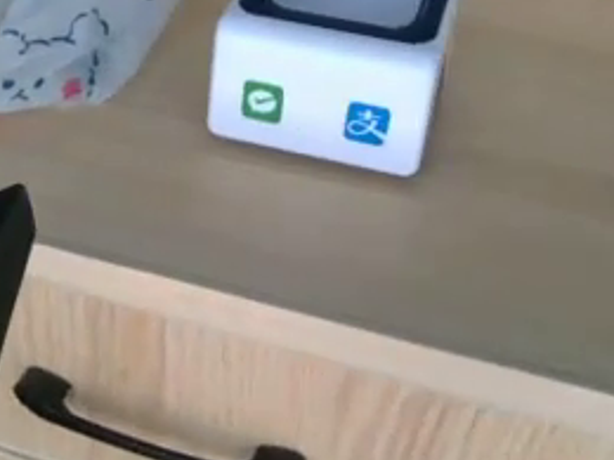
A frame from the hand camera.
What's the depth of the spot at pixel x=171, y=211 in this frame?
A. 6.2 inches B. 3.1 inches C. 12.3 inches D. 1.6 inches
-> C
What is the direct line distance between the drawer handle at pixel x=157, y=439 and the spot at pixel x=211, y=126?
A. 5.7 inches B. 8.3 inches
-> A
how far away is the drawer handle at pixel x=157, y=439 from the camera in this shot
A. 13.6 inches B. 4.4 inches C. 23.9 inches D. 7.7 inches
-> A
Kindly provide the distance between the spot at pixel x=412, y=366 and the spot at pixel x=57, y=8.
A. 9.0 inches B. 4.3 inches
-> A
Checking: how far is the spot at pixel x=428, y=104 from my camera right now?
A. 5.7 inches B. 27.0 inches C. 12.4 inches D. 2.6 inches
-> C
Is it the spot at pixel x=211, y=126 or the spot at pixel x=131, y=307 that's closer to the camera?
A. the spot at pixel x=131, y=307 B. the spot at pixel x=211, y=126
-> A
The spot at pixel x=412, y=366 — depth?
A. 4.8 inches B. 10.6 inches
-> B
